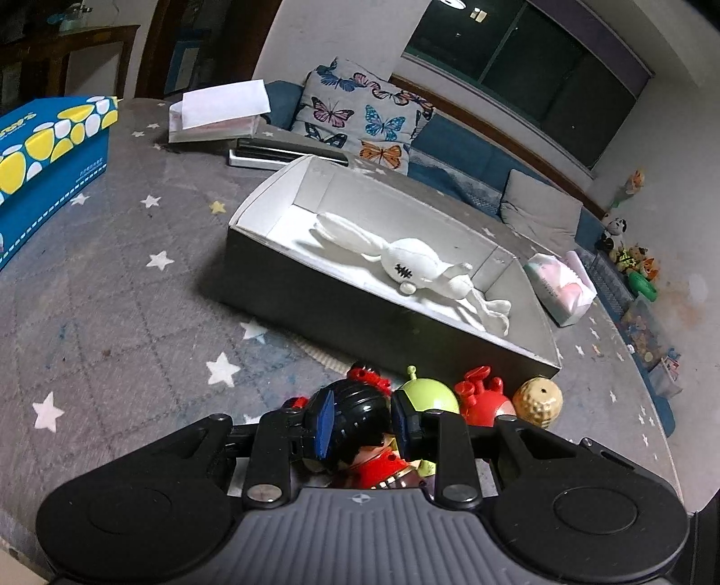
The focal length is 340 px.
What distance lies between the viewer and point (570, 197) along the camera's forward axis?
5.855 feet

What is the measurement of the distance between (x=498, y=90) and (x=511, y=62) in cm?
29.0

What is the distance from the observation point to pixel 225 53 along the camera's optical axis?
232.0cm

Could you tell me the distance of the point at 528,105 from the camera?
6.932 ft

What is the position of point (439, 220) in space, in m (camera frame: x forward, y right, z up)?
(0.365, 0.088, 0.110)

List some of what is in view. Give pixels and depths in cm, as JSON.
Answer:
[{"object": "bench", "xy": [134, 314], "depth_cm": 20.1}]

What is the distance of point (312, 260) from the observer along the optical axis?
20.6cm

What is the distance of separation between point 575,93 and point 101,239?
323.1 centimetres

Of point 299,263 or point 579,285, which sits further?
point 579,285

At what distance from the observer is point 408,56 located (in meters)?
1.794

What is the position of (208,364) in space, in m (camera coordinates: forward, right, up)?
(0.206, -0.103, -0.032)

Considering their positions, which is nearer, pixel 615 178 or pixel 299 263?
pixel 299 263

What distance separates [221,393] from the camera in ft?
0.645

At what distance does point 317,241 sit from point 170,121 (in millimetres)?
277

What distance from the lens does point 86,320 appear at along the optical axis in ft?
0.586

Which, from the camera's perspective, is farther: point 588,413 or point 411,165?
point 411,165

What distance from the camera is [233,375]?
0.686 ft

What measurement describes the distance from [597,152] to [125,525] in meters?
3.517
